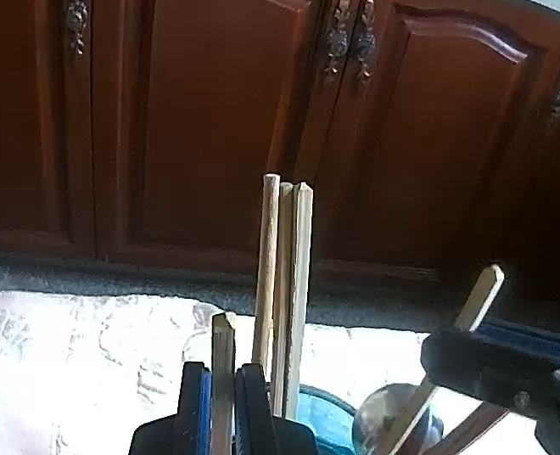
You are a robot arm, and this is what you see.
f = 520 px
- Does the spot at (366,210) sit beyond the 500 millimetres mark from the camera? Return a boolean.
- true
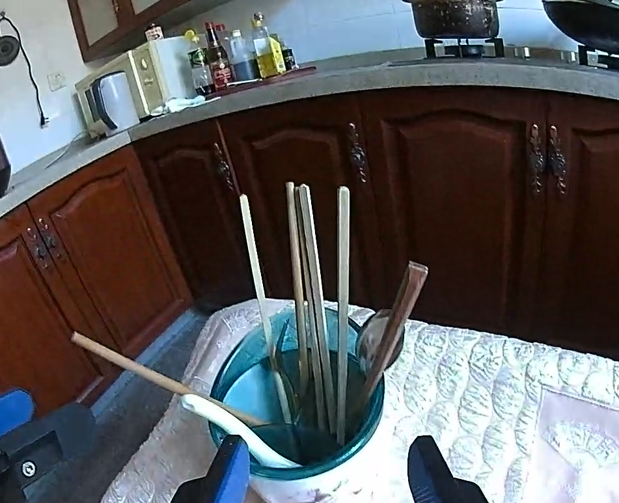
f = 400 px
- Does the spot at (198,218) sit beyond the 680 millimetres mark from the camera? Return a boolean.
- true
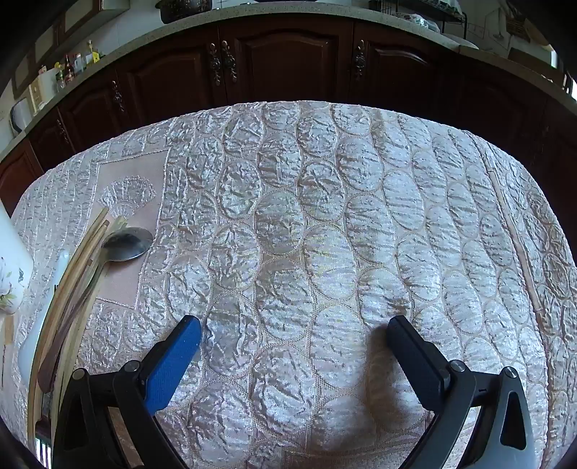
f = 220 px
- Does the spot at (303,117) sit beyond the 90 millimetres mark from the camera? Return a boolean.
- true
